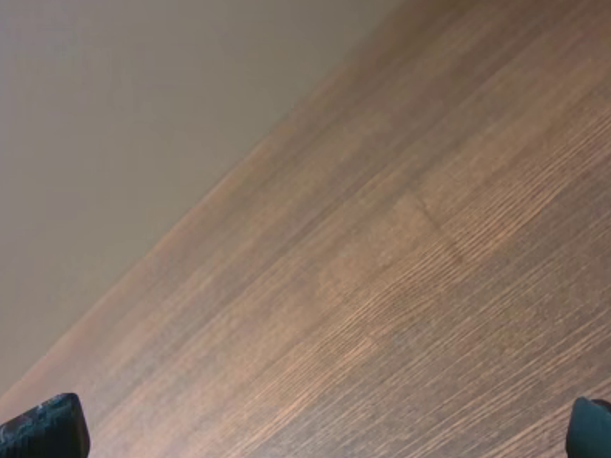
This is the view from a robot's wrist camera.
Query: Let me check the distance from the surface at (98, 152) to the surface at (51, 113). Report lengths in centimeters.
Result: It comes to 5.9 cm.
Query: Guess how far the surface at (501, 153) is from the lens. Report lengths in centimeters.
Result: Depth: 32.2 cm.
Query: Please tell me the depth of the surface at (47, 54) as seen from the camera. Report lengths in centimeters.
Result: About 51.6 cm.
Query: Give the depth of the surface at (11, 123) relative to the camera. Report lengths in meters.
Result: It's about 0.540 m away.
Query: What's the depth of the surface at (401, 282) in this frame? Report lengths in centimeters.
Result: About 31.7 cm.
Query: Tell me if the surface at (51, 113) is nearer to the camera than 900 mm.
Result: yep
